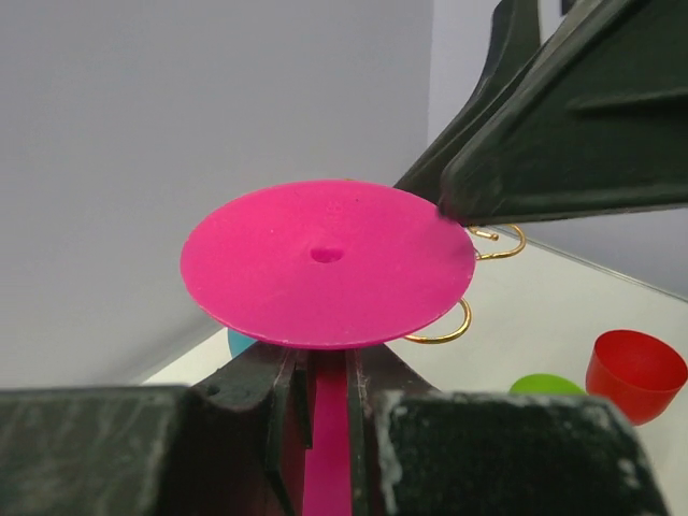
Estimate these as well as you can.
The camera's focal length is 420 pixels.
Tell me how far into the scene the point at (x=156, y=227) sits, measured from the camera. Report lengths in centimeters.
roughly 62.0 centimeters

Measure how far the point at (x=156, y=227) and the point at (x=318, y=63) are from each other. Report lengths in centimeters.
roughly 37.4 centimeters

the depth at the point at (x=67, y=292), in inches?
roughly 22.3 inches

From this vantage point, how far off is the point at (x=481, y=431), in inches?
roughly 1.3 inches

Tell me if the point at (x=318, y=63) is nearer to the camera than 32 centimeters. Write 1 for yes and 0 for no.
0

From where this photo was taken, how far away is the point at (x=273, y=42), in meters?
roughly 0.624 meters

